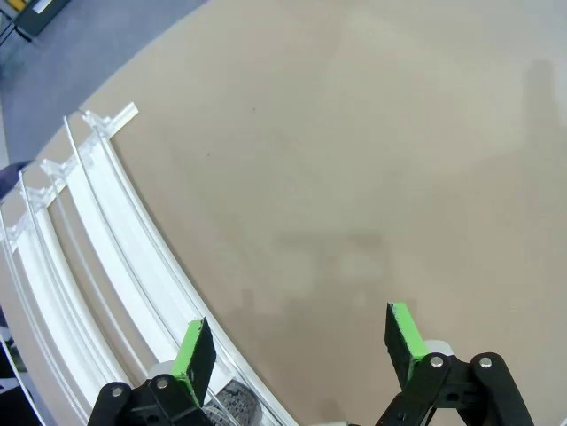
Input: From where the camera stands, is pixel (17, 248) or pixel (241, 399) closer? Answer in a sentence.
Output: Pixel (241, 399) is closer to the camera.
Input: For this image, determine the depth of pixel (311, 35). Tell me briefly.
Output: Close to 27.1cm.
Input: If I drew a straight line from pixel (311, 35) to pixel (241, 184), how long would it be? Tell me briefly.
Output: Close to 16.3cm.
